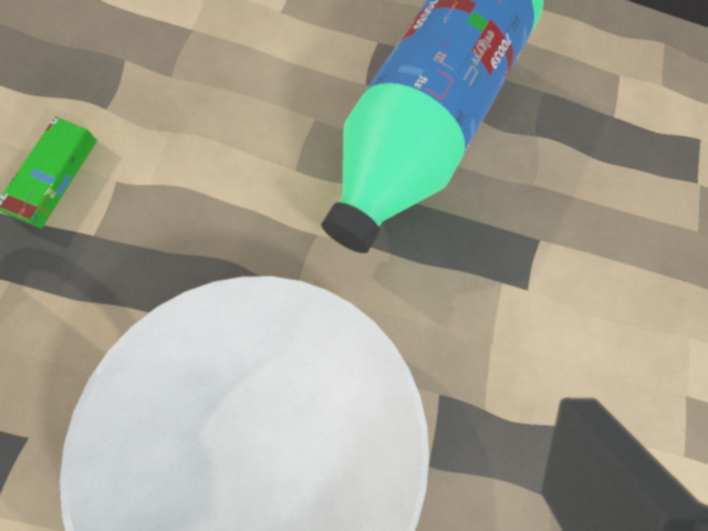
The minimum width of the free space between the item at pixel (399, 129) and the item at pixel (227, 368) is 3.0 centimeters.
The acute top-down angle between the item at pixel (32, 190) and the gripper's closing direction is 70 deg.
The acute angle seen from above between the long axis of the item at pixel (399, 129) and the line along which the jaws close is 61 deg.
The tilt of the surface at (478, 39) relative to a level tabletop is 13 deg.
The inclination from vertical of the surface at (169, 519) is 56 deg.
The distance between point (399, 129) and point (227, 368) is 15.9 centimeters.
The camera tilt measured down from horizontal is 75 deg.
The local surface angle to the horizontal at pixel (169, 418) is 29 deg.
